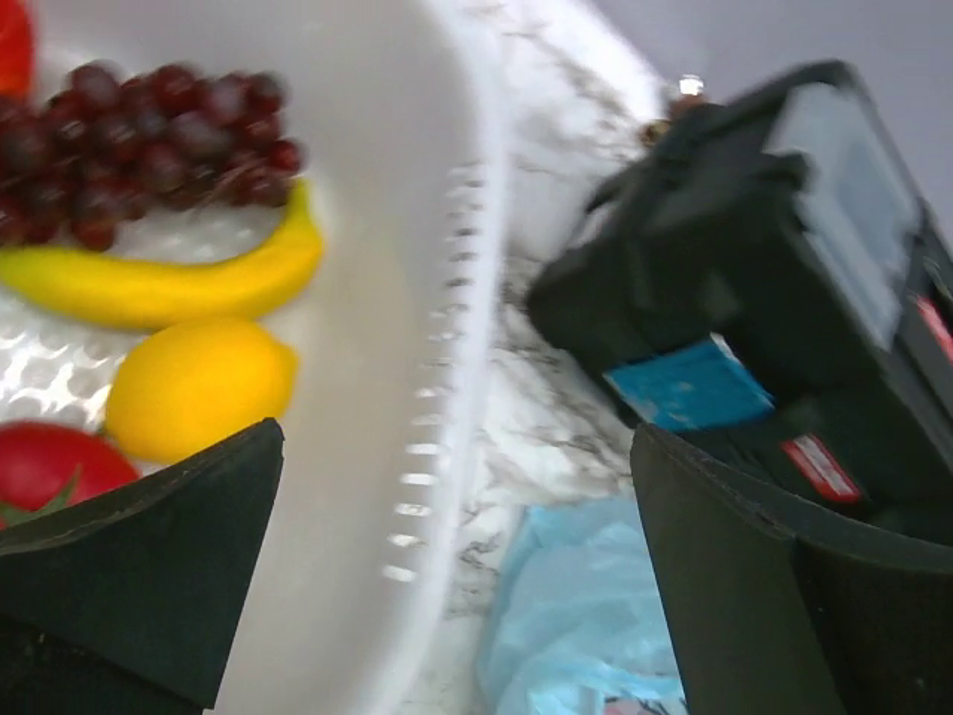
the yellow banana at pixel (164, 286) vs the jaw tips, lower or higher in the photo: Higher.
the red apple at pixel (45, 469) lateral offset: Left 169 mm.
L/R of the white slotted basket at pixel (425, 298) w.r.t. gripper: Left.
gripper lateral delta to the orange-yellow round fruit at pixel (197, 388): Left 125 mm.
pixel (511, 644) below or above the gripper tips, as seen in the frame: Below.
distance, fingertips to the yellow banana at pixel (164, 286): 203 mm.
